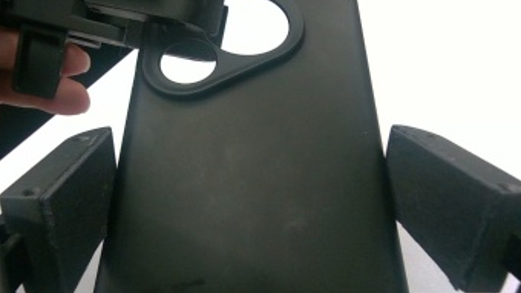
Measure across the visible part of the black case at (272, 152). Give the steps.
Actual span: about 6.9 cm
Edge pixels: (122, 154), (382, 152)
Span in pixels = sqrt((382 - 122)^2 + (154 - 152)^2) = 260 px
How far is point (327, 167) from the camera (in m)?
0.084
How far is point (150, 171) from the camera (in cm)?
8.5
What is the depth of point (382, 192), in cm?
8.4
